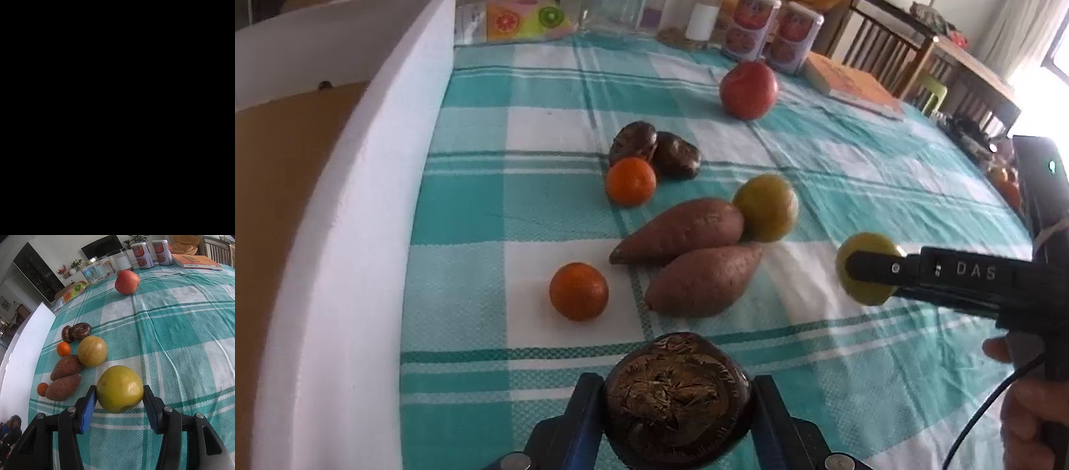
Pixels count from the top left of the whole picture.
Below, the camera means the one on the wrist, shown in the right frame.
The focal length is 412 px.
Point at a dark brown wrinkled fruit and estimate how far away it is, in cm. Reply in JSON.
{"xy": [677, 411], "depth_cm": 9.6}
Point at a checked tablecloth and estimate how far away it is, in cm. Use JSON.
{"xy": [846, 371], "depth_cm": 25.0}
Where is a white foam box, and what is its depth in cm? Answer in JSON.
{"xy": [367, 211], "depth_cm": 13.6}
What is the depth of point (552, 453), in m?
0.078
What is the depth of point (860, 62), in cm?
206.4
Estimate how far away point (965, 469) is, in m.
0.221
